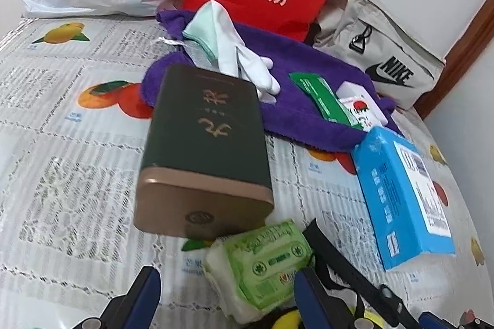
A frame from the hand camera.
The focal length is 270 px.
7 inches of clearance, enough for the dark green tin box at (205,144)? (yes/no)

Yes.

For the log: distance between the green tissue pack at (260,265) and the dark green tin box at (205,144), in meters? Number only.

0.083

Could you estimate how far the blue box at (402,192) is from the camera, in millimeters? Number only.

222

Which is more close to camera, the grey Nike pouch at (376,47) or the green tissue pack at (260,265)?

green tissue pack

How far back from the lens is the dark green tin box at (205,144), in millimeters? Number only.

155

